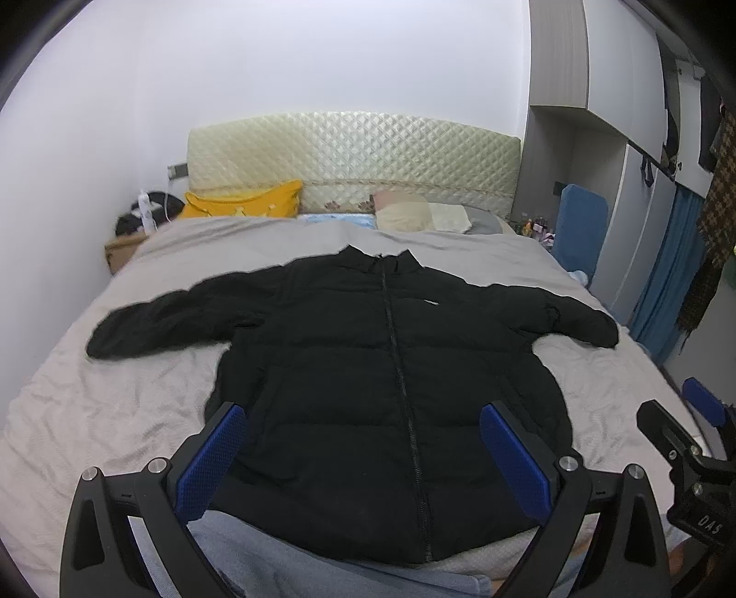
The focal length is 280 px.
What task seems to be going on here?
Probably folding clothing on a bed
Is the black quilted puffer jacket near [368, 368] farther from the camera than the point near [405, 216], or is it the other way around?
The point near [405, 216].
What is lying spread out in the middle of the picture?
It is a puffer jacket with a zip down the front.
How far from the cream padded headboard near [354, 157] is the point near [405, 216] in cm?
41.6 cm.
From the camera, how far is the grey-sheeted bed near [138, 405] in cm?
37.2 cm.
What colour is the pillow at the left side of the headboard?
Yellow-orange
